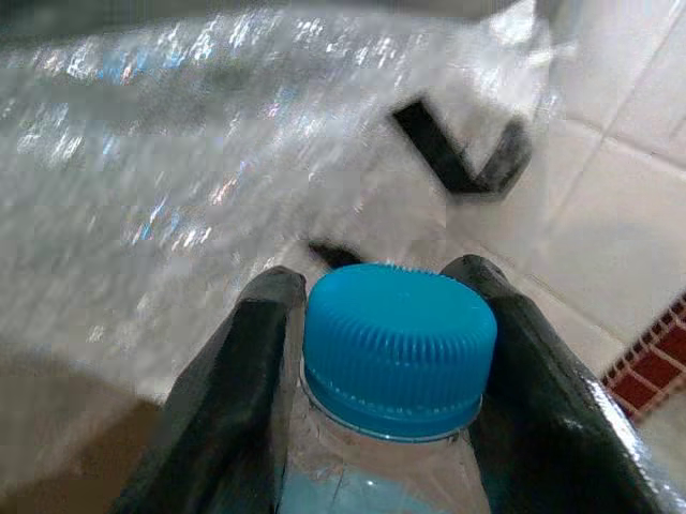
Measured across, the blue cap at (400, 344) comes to 2.9 cm.
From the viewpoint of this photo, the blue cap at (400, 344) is 6.1 cm away.
